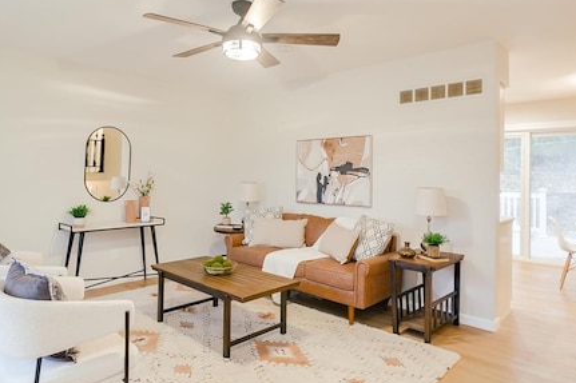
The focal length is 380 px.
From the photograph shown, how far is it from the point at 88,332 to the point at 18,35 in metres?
3.19

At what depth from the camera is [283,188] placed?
17.7ft

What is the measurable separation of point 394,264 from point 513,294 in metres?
2.27

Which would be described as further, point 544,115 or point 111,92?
point 544,115

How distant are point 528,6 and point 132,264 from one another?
194 inches

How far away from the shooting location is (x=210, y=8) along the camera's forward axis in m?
2.91

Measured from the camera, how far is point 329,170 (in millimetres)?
4832

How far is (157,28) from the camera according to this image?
132 inches

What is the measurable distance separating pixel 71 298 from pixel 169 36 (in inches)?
98.1

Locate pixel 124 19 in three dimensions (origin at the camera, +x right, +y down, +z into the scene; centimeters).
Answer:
(-135, -142, 315)

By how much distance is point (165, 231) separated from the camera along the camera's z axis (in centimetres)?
527

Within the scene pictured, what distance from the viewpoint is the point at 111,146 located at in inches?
186

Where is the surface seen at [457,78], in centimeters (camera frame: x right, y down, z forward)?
(164, -109, 379)

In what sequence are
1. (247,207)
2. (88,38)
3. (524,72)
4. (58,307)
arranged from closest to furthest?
1. (58,307)
2. (88,38)
3. (524,72)
4. (247,207)

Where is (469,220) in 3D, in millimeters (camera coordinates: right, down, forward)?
(1729, 287, 3703)

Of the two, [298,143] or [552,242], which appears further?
[552,242]

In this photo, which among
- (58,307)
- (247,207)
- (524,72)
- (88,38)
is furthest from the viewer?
(247,207)

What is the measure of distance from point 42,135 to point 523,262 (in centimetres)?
720

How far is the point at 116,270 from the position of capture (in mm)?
4787

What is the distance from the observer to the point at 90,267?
455cm

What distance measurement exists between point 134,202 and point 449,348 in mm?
3918

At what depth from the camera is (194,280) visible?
3.14 m

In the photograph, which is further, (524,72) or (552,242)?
(552,242)
